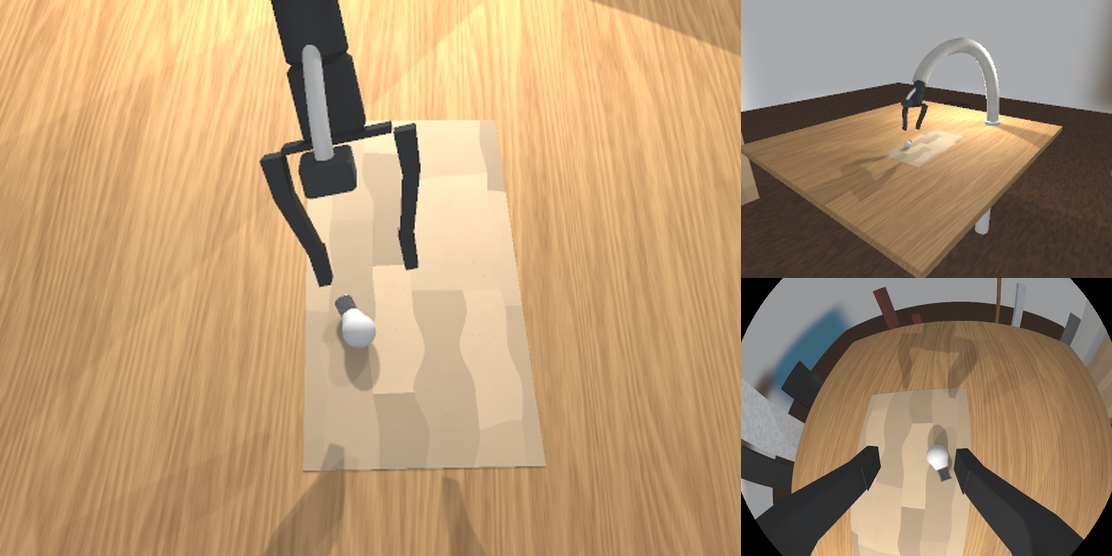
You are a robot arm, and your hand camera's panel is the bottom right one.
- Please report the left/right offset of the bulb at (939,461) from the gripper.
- Around 0.025 m to the right.
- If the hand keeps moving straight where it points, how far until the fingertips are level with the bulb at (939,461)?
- Around 0.045 m to go.
